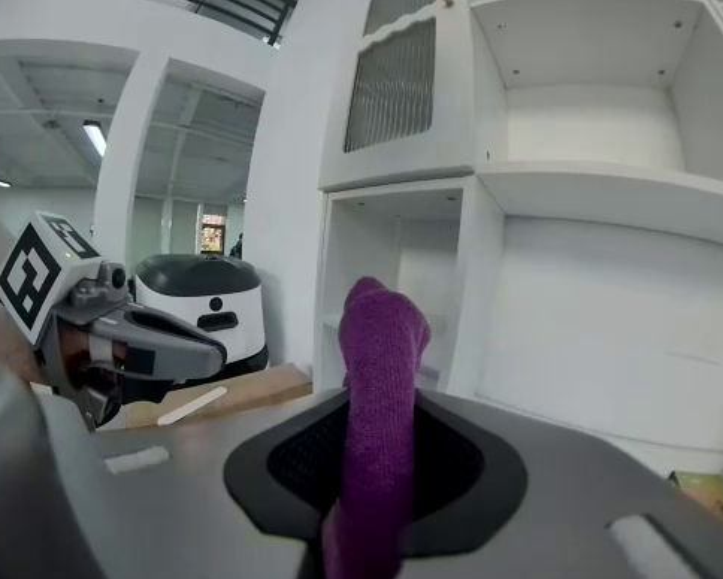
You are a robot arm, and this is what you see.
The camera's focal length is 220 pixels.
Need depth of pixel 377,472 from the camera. Roughly 6.9 cm from the viewpoint.
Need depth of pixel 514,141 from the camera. Roughly 36.4 cm from the viewpoint.
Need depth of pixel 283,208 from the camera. Roughly 108.4 cm from the viewpoint.
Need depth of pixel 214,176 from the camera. Roughly 385.0 cm from the viewpoint.
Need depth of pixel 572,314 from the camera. Roughly 33.5 cm from the viewpoint.
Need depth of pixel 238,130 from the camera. Roughly 225.9 cm from the viewpoint.
